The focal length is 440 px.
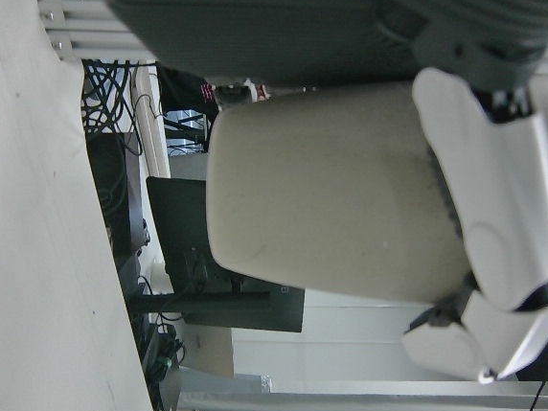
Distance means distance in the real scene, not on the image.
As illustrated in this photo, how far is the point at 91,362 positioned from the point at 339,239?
56.0cm

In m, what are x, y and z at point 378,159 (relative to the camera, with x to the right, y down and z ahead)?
(0.025, -0.011, 0.103)

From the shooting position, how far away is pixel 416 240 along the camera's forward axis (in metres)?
0.100

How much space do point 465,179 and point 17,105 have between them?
1.424 ft

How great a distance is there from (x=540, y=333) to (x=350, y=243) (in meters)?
0.041

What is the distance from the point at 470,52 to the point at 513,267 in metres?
0.037

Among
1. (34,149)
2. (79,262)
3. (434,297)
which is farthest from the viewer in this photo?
(79,262)

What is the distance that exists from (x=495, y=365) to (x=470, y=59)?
0.205 ft

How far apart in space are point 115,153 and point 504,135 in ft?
2.433

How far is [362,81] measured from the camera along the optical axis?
0.103 metres

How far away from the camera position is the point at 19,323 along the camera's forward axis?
1.354 feet

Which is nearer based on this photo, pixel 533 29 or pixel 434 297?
pixel 533 29

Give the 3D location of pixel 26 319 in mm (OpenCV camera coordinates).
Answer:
(-233, 107, 423)

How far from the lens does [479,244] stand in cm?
8.1

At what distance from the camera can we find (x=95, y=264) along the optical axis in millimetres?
576

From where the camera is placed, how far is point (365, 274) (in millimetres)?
103

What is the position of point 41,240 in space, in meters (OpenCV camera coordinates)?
(-0.232, 0.035, 0.449)

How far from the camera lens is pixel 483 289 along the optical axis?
0.277 feet

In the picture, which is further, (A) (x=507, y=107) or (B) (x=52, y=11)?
(B) (x=52, y=11)

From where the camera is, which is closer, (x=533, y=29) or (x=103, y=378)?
(x=533, y=29)

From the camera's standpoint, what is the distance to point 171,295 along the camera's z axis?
840 mm

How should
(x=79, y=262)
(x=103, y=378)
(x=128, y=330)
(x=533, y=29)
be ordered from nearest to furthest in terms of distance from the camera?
(x=533, y=29)
(x=79, y=262)
(x=103, y=378)
(x=128, y=330)

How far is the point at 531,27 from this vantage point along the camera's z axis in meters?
0.059
